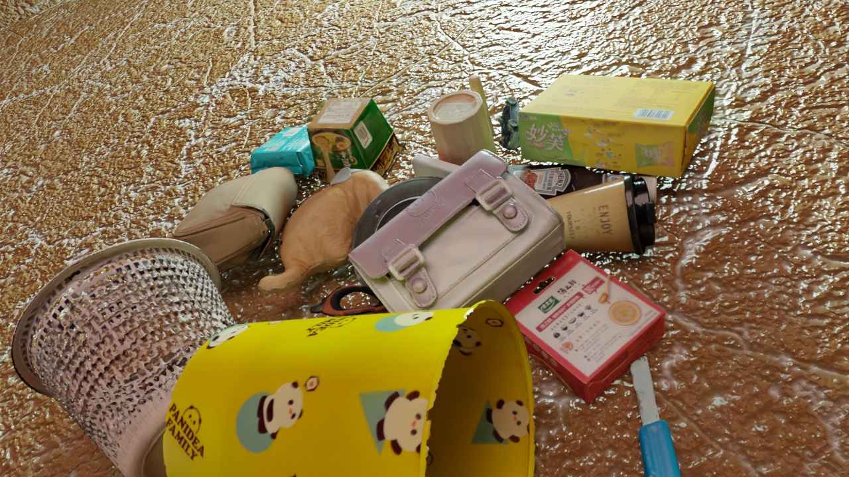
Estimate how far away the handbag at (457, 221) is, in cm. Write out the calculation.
Edge pixels: (385, 307), (531, 188)
Real size ≈ 20.2 cm
Size in pixels = √((531 - 385)² + (307 - 188)²) = 188 px
Focal length ≈ 610 px
Depth = focal length × real size / size in pixels = 610 × 20.2 / 188 = 65.5 cm
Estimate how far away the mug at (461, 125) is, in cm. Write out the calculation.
Edge pixels: (472, 74), (493, 152)
Real size ≈ 11.5 cm
Size in pixels = √((493 - 472)² + (152 - 74)²) = 81 px
Depth = focal length × real size / size in pixels = 610 × 11.5 / 81 = 86.6 cm
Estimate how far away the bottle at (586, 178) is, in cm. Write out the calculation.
Edge pixels: (514, 174), (657, 180)
Real size ≈ 18.0 cm
Size in pixels = √((657 - 514)² + (180 - 174)²) = 143 px
Depth = focal length × real size / size in pixels = 610 × 18.0 / 143 = 76.8 cm
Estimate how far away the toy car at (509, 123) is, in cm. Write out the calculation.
Edge pixels: (509, 97), (509, 149)
Real size ≈ 7.8 cm
Size in pixels = 149 - 97 = 52 px
Depth = focal length × real size / size in pixels = 610 × 7.8 / 52 = 91.5 cm
